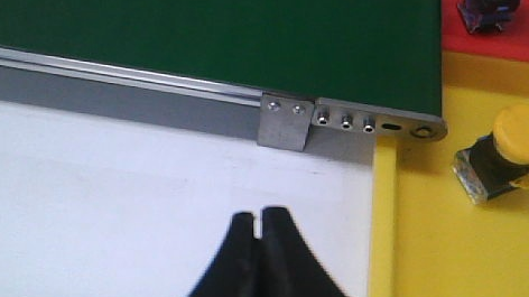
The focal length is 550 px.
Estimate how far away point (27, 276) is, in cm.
34.4
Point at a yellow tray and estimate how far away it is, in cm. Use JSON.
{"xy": [498, 291], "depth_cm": 34.9}
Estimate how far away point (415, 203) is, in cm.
37.8
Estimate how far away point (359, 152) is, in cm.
39.7
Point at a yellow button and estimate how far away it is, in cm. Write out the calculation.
Location: (525, 132)
Opposite edges: (526, 105), (526, 164)
Size in the image = 164 - 105 = 59 px
Physical size ≈ 3.6 cm
Distance from the camera = focal length × physical size / size in the image = 550 × 3.6 / 59 = 33.6 cm
